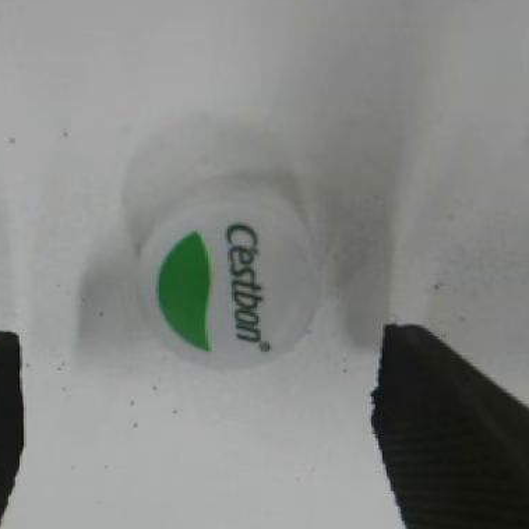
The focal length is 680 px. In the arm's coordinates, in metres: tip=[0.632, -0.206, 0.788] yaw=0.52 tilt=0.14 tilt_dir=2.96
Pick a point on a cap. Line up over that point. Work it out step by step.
Cap: pixel (225, 293)
Spot straight below the gripper: (202, 377)
Gap right in the picture ≈ 0.004 m
Gap up in the picture ≈ 0.023 m
Picture right, in the arm's axes = (cos(yaw), sin(yaw)) = (cos(0.52), sin(0.52)) = (0.868, 0.497)
Picture up, in the arm's axes = (-sin(yaw), cos(yaw)) = (-0.497, 0.868)
Move = gap right * picture right + gap up * picture up = 0.004 * (0.868, 0.497) + 0.023 * (-0.497, 0.868) = (-0.008, 0.022) m
Target = tip + move = (0.632, -0.206) + (-0.008, 0.022) = (0.624, -0.184) m
Length of the move = sqrt((-0.008)^2 + 0.022^2) = 0.023 m
Lined up before the move (within 0.02 m)? 0.023 >= 0.02, so no
